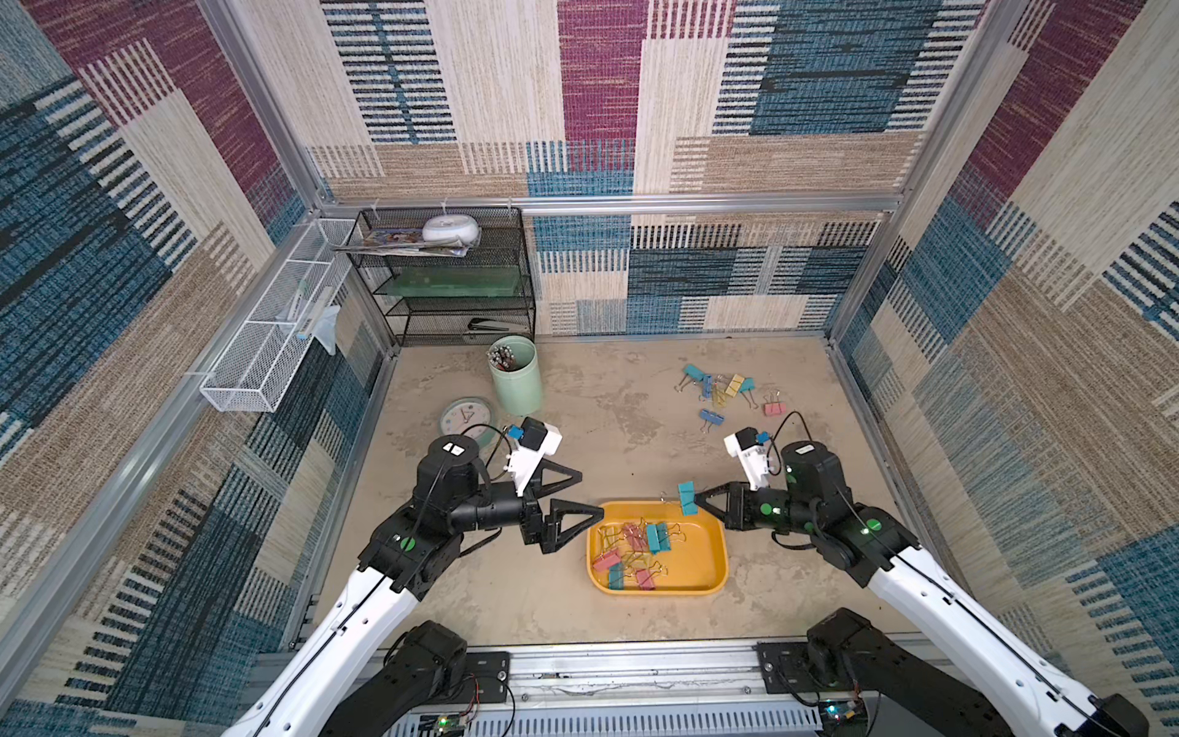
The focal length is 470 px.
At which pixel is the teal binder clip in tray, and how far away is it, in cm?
(616, 571), 83.6 cm
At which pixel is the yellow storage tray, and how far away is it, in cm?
(616, 511), 92.3 cm
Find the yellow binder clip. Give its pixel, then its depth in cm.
(610, 535), 87.8 cm
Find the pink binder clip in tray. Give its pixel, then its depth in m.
(604, 562), 0.844 m
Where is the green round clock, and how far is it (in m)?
(460, 414), 1.044 m
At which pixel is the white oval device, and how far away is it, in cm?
(441, 229), 91.2 cm
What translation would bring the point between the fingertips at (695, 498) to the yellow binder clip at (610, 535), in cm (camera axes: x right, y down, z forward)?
-13.1, 10.3, 13.2
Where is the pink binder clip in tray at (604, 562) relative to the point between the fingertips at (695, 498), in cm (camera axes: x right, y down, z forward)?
-14.4, 14.1, 9.7
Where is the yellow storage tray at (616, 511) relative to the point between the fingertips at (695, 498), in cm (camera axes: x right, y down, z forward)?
-11.8, 6.9, 17.6
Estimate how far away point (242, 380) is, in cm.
70.5
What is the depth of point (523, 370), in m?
0.97
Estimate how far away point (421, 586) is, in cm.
50.3
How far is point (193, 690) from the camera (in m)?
0.65
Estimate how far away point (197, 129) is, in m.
0.67
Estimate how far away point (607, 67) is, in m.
0.77
